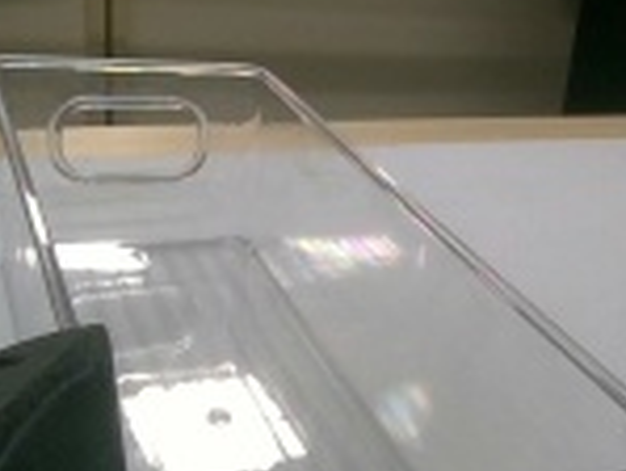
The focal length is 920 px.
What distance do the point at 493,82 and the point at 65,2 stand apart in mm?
893

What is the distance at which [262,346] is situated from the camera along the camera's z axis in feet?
1.039

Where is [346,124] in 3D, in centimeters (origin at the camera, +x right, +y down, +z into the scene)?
(2.5, -7.4, 62.1)

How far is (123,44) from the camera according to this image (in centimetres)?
161.8

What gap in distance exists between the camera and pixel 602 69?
1.551 metres

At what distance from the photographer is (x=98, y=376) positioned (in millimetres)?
84

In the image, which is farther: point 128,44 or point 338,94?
point 338,94

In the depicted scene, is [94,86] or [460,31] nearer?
[94,86]

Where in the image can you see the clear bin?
[296, 410]

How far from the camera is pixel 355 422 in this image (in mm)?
280

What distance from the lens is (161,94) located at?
1.164ft

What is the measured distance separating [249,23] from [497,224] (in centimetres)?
131.8

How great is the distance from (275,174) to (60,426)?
0.277 metres

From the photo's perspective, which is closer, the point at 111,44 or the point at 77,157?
the point at 77,157

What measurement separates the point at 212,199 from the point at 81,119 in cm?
5.7

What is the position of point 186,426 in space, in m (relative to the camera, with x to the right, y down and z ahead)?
(-0.036, 0.057, 0.276)

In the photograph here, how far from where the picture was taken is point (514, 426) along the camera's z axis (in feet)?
0.685

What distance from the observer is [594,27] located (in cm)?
150.0
